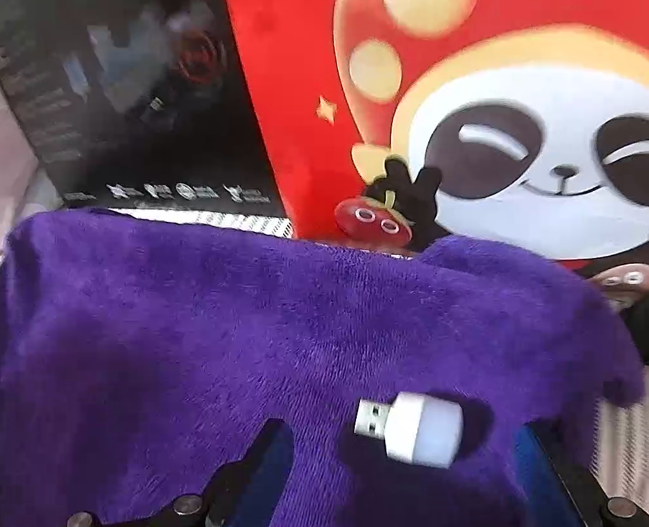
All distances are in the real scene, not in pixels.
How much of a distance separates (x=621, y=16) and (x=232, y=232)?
0.515 ft

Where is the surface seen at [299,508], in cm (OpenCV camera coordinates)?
(-1.2, 8.4, 12.0)

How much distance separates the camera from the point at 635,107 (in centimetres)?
8.5

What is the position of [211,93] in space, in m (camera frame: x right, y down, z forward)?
(-0.053, -0.076, 0.163)

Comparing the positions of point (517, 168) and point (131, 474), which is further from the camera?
point (131, 474)

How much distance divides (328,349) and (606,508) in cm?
11.4

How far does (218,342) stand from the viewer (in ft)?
0.55

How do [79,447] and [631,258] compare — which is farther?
[79,447]

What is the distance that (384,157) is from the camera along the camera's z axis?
5.37 inches

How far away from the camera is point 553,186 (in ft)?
0.38

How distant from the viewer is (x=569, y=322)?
10.7 cm

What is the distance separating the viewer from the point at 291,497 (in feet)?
0.40

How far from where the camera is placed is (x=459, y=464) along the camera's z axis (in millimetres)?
118

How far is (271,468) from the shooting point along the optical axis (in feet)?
0.29

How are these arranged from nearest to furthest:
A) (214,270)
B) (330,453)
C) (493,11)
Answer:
(493,11) → (330,453) → (214,270)

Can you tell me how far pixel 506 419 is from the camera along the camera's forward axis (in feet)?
0.40

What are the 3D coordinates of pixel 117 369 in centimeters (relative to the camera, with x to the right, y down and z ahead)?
(-10.4, 4.6, 17.1)

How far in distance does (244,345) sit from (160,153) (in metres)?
0.12

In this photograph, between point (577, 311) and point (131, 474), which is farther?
point (131, 474)

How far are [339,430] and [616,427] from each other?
113 mm

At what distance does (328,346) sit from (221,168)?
4.29 inches

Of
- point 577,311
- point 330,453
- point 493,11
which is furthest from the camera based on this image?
point 330,453
